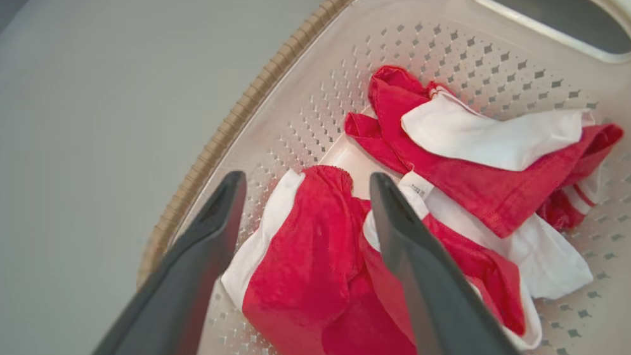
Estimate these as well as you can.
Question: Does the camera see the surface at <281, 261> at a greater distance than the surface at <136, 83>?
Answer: no

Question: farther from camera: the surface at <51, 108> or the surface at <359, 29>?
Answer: the surface at <51, 108>

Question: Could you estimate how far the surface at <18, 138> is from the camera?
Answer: 14.6 in

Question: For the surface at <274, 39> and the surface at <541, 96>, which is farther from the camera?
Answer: the surface at <274, 39>

